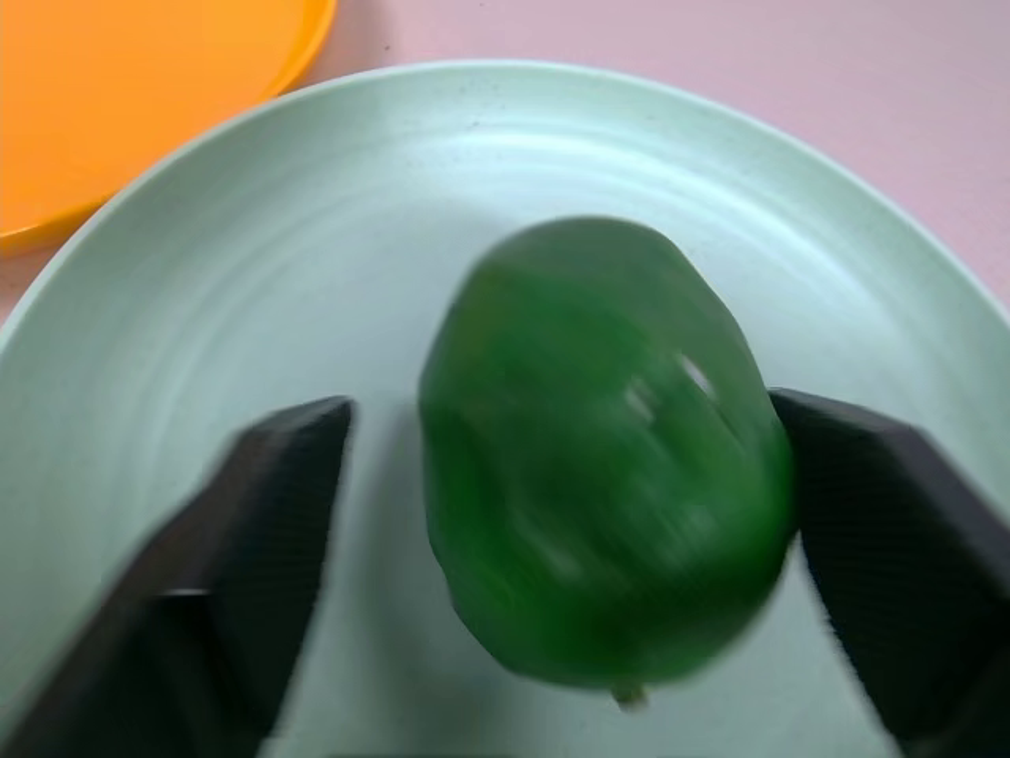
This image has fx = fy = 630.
**Question:** Determine whether the dark-green fruit is narrower than 10cm.
[A] No
[B] Yes
**Answer:** B

**Question:** What depth does the camera see the mint green plate at?
[A] 57.8cm
[B] 26.8cm
[C] 124.4cm
[D] 12.5cm
**Answer:** D

